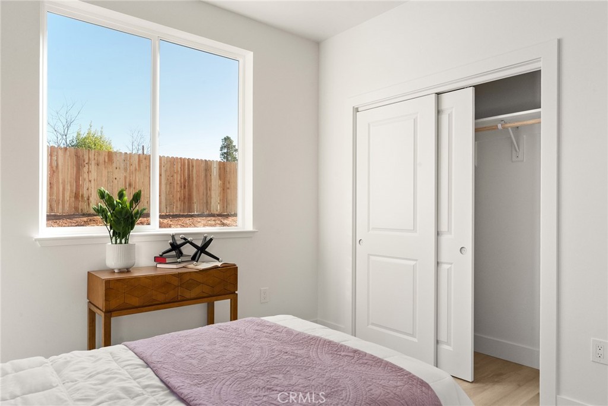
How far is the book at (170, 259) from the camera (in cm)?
278.9
